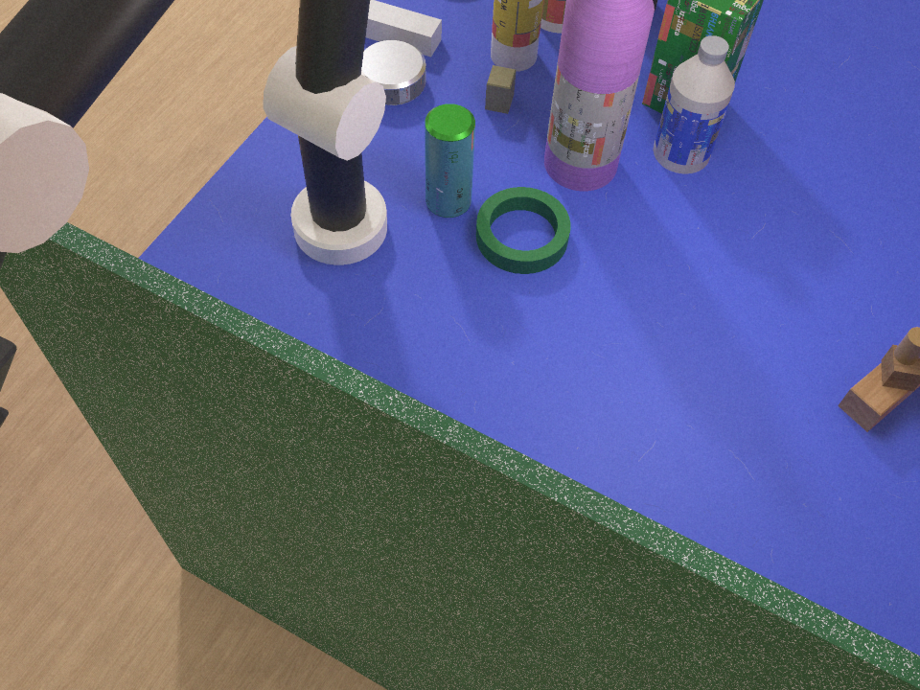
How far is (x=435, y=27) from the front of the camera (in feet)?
4.153

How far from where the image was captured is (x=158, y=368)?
89.2cm

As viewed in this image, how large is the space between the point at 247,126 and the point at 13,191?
165.0 centimetres

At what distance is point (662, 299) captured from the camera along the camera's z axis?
3.596ft

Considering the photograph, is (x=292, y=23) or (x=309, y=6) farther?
(x=292, y=23)

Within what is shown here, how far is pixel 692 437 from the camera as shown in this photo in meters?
1.009

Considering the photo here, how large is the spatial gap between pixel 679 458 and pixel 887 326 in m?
0.292

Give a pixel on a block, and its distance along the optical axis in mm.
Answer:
(899, 372), 976 mm

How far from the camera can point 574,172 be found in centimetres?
114.9

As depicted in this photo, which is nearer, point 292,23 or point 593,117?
point 593,117

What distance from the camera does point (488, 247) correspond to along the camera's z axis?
1.099 meters

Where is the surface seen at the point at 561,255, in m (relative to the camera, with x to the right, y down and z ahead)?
(0.113, -0.100, 1.115)

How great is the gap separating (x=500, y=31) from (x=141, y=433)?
0.639 metres

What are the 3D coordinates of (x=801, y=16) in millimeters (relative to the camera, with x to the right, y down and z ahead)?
(457, -439, 1340)

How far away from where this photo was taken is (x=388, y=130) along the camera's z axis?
1216 millimetres

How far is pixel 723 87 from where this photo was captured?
109.0 cm

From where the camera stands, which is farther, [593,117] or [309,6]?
[593,117]

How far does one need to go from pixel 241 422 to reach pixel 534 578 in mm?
292
